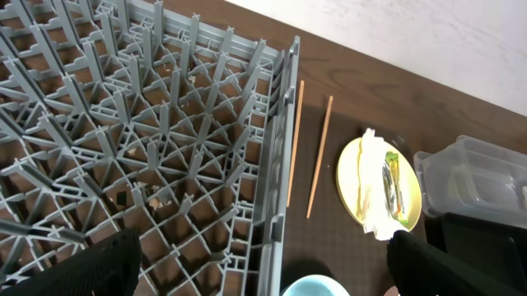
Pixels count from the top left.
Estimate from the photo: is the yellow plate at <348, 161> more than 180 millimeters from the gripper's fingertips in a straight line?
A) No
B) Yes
B)
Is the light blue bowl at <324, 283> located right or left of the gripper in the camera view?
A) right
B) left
A)
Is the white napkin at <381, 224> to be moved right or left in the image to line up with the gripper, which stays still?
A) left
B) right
A)
